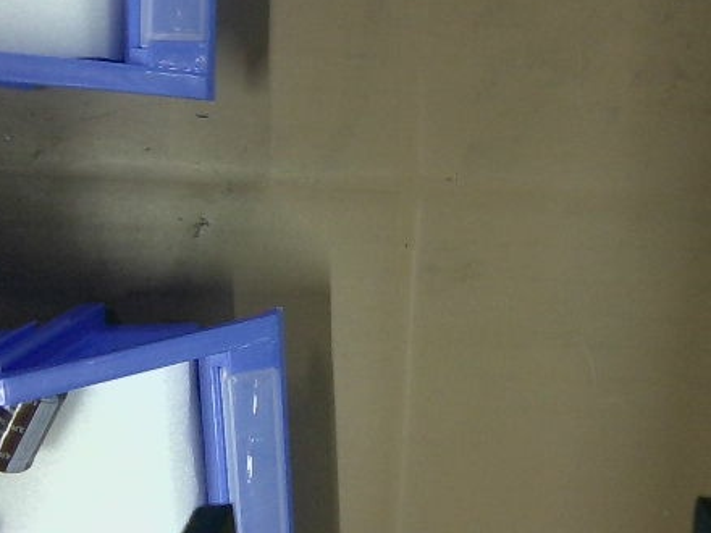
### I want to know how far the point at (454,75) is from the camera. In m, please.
roughly 0.406m

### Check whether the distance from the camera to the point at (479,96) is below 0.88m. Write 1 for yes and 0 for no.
1

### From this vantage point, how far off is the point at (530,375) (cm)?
roughly 43.6cm

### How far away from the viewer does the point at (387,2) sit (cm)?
roughly 40.0cm

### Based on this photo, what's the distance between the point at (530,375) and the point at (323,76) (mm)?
roughly 209mm

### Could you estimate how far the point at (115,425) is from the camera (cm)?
roughly 42.6cm

